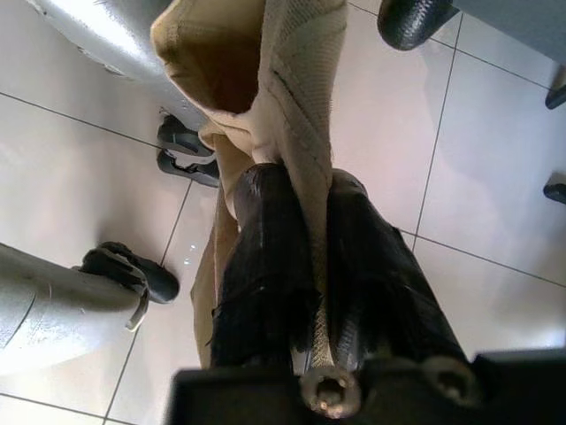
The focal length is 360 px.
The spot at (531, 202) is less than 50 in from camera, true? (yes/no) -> Yes
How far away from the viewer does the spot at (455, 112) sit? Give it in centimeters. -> About 92.8 cm
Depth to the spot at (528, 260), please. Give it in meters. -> About 0.879 m
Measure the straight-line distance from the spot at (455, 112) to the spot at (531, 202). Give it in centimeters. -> About 30.0 cm
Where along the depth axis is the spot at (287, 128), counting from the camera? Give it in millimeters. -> About 68 mm
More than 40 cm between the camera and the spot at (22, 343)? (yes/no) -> No
